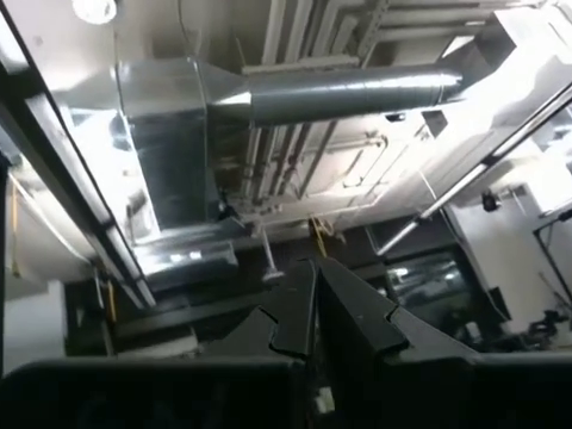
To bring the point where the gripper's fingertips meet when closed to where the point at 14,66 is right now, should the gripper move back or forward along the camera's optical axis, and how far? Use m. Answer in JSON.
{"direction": "forward", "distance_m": 1.125}

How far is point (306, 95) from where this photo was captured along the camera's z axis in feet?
7.411

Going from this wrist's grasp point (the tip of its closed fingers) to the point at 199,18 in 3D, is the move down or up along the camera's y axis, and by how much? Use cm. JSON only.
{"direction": "up", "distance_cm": 104.2}

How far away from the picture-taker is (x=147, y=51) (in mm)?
2105

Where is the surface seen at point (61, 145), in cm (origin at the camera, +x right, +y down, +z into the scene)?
(-97.6, -29.8, 167.3)

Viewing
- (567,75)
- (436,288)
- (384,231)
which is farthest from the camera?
(384,231)

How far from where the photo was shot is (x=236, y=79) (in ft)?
7.298

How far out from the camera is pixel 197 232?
12.486ft

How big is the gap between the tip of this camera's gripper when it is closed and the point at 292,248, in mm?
5089

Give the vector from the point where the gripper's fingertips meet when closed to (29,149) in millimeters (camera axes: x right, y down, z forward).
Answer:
(-1055, -282, 1455)

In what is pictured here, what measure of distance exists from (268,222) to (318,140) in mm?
1217

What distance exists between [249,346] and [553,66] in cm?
318.3

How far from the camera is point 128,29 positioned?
195.4 centimetres

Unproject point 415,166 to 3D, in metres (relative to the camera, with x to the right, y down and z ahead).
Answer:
(1.318, -0.493, 3.962)

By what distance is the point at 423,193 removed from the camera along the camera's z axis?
459.1cm

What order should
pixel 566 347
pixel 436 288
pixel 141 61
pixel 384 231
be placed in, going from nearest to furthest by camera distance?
pixel 141 61, pixel 566 347, pixel 436 288, pixel 384 231

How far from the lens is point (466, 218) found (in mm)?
4616

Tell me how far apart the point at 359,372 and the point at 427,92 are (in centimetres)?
267.6

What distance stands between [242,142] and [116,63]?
104.5 centimetres

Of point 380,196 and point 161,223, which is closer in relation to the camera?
point 161,223

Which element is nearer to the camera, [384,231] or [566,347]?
[566,347]

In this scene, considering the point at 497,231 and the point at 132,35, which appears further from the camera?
the point at 497,231

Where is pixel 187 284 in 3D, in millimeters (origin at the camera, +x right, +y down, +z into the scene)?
(-1223, 866, 4839)

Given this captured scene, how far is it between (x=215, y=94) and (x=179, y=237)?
77.67 inches

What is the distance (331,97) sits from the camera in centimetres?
229.8

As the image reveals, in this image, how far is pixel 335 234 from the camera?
5.149m

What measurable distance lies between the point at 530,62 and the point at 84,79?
108.86 inches
